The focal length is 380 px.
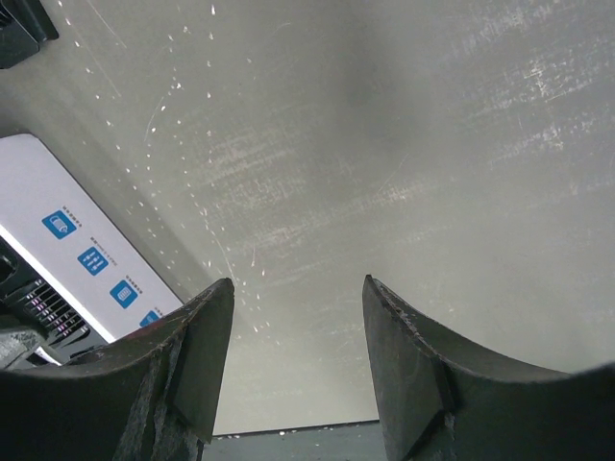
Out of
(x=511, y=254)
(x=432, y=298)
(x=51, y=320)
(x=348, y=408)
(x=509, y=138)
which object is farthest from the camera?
(x=348, y=408)

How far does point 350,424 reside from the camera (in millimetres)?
314

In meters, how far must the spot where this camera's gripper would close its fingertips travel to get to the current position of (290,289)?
0.109

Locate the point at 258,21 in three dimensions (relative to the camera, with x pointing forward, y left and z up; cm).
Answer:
(17.8, 2.3, 10.1)

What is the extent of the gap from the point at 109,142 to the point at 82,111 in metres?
0.023

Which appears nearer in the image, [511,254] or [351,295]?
[511,254]

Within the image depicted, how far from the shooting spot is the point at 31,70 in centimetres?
22.2

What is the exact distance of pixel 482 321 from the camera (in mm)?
230

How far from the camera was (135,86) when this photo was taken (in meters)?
0.211

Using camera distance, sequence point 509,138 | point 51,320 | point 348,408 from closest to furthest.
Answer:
point 509,138
point 51,320
point 348,408

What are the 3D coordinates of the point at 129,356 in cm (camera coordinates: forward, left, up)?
(7.4, 3.5, -2.4)

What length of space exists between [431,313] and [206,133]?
0.575 feet

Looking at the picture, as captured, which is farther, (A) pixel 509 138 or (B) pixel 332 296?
(B) pixel 332 296

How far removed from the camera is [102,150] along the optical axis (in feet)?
0.782

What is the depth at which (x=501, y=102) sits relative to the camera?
0.169 metres

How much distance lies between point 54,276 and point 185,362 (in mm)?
185

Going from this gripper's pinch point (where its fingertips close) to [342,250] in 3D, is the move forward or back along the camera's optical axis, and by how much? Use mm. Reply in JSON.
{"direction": "forward", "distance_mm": 81}

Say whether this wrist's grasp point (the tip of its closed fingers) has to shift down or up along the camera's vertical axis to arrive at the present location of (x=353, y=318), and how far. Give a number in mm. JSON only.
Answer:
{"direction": "down", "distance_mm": 37}

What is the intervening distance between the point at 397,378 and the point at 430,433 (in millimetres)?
24

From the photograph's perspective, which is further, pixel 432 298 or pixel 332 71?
pixel 432 298

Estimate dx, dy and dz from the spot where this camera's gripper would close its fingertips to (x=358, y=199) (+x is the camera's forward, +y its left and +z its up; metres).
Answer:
(0.062, -0.032, 0.039)

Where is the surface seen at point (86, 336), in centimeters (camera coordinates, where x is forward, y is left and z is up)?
(25.3, 15.0, -7.0)

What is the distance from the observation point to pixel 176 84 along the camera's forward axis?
204 mm

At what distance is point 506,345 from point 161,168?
0.243 m

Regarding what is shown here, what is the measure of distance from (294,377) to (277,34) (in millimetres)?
245

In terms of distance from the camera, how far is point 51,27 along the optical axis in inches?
8.01

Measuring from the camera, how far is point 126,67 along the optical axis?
20.6 cm
